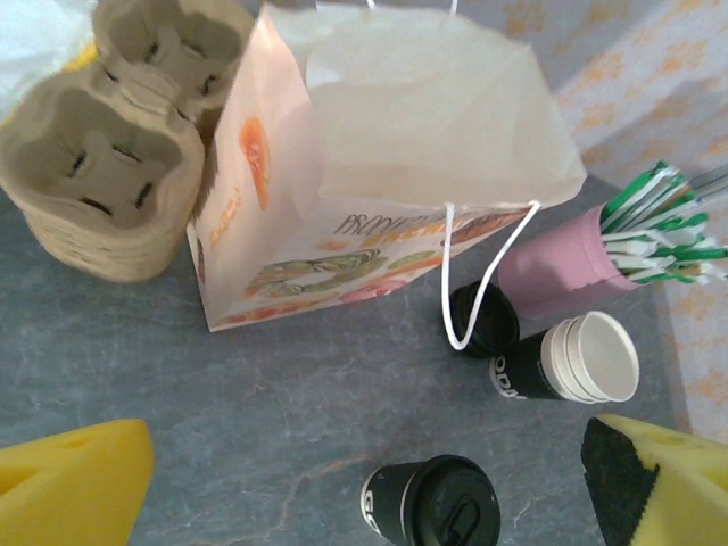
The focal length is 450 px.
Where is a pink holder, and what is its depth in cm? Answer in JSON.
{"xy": [562, 270], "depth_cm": 52.6}
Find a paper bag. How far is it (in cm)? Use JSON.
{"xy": [367, 118], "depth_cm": 36.1}
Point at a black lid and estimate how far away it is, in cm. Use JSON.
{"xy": [456, 511], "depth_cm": 34.0}
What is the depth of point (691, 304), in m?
0.776
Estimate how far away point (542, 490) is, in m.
0.535
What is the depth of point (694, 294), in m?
0.776
